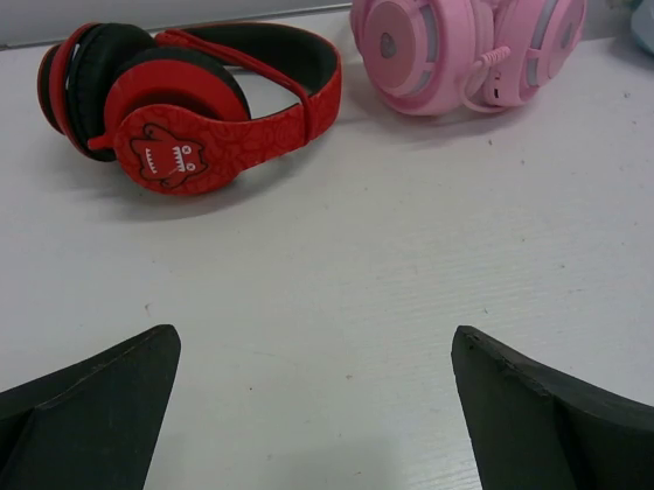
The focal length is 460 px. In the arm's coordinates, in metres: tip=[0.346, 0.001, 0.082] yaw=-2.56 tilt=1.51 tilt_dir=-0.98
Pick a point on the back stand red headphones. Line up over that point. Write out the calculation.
Back stand red headphones: at (187, 117)
Spot straight below the gripper: (324, 427)
Offset right in the picture ≈ -0.073 m
Offset up in the picture ≈ 0.146 m
Picture right, in the arm's axes = (cos(yaw), sin(yaw)) = (cos(-2.56), sin(-2.56)) = (-0.836, -0.549)
Picture up, in the arm's axes = (-sin(yaw), cos(yaw)) = (0.549, -0.836)
Move = offset right · picture right + offset up · picture up = -0.073 · (-0.836, -0.549) + 0.146 · (0.549, -0.836) = (0.141, -0.082) m
Target = tip + move = (0.346, 0.001) + (0.141, -0.082) = (0.487, -0.081) m
Distance to move = √(0.141² + (-0.082)²) = 0.163 m
Lined up before moving (within 0.02 m)? 0.163 ≥ 0.02, so no
